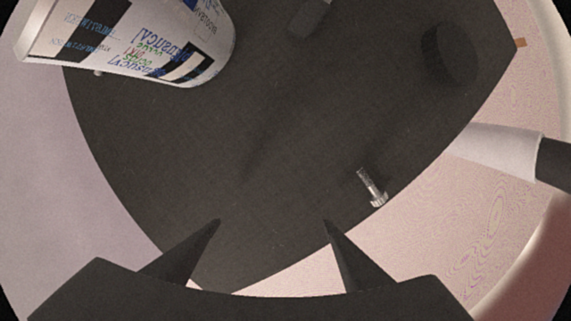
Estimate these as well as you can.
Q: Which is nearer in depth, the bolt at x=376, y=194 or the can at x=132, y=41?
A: can
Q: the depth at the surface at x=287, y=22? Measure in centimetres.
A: 11.3
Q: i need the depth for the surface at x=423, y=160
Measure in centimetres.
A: 13.4
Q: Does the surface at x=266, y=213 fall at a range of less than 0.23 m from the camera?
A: Yes.
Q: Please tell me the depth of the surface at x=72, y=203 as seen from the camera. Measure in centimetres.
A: 22.4
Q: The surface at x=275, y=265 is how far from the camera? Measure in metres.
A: 0.156
